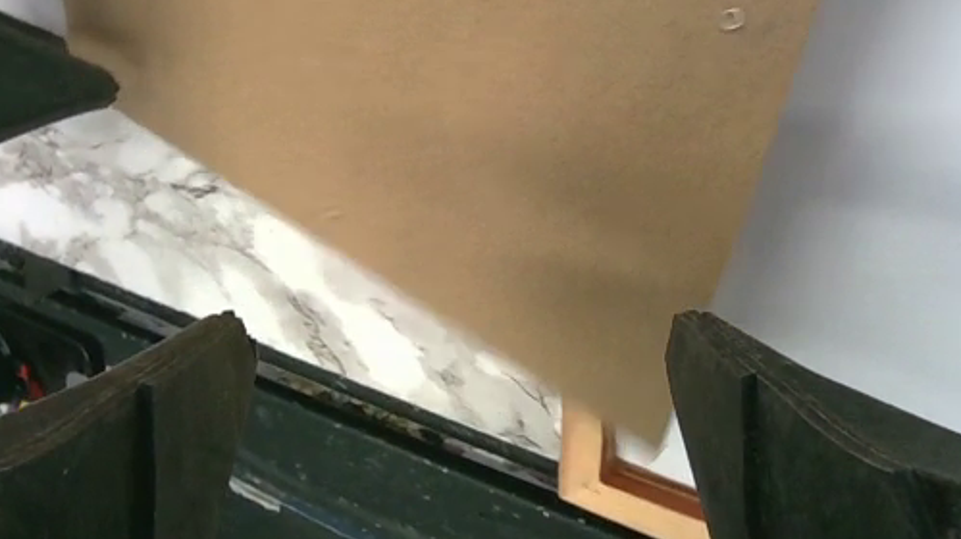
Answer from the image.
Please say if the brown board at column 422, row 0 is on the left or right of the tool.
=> Left
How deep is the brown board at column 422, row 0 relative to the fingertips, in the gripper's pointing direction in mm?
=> ~102 mm
